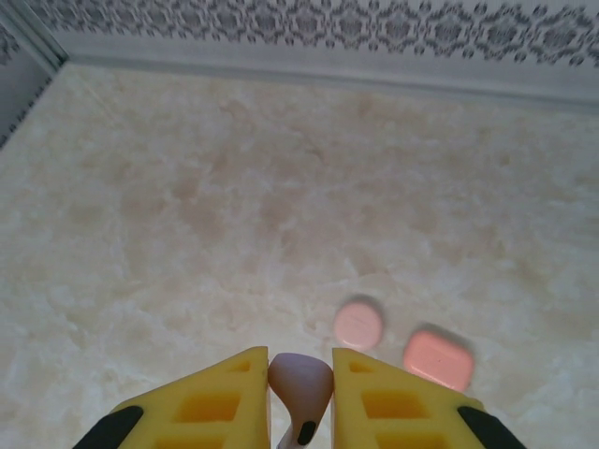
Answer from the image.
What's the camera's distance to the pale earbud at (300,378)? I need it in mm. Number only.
87
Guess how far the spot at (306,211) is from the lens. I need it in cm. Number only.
44.5
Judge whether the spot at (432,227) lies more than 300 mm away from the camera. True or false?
true
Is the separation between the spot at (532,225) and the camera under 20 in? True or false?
true
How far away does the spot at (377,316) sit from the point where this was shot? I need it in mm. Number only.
361
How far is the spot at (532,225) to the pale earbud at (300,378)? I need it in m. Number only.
0.395
